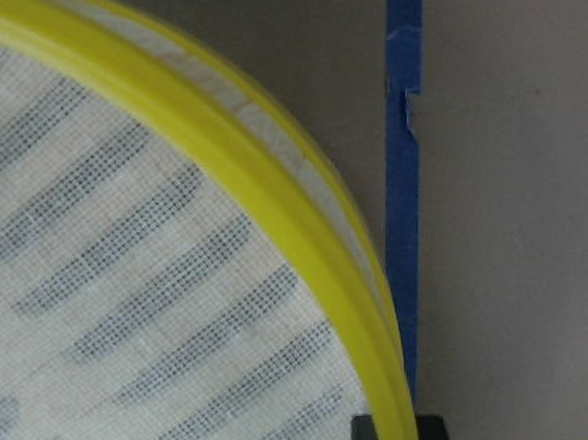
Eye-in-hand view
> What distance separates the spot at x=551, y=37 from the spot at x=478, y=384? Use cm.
They're about 10.8 centimetres apart.
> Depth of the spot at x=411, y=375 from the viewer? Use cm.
I'd estimate 20.6 centimetres.
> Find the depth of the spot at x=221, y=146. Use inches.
The spot at x=221, y=146 sits about 4.6 inches away.
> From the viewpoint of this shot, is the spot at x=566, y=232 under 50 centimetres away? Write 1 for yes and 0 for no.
1
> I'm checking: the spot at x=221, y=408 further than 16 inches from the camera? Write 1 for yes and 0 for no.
0
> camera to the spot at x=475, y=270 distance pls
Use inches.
The spot at x=475, y=270 sits about 7.8 inches away.
